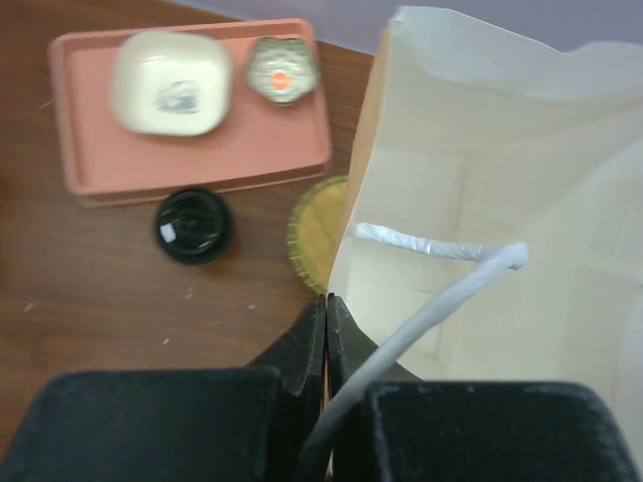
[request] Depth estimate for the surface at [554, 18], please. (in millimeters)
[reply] 490 millimeters
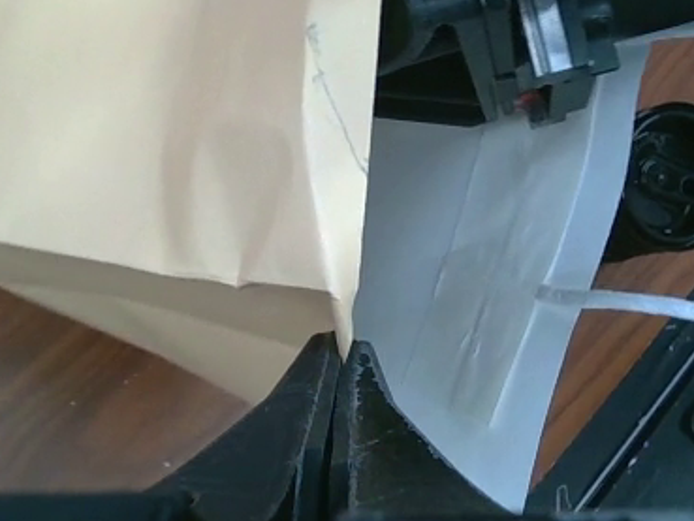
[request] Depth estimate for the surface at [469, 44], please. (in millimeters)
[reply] 137 millimeters
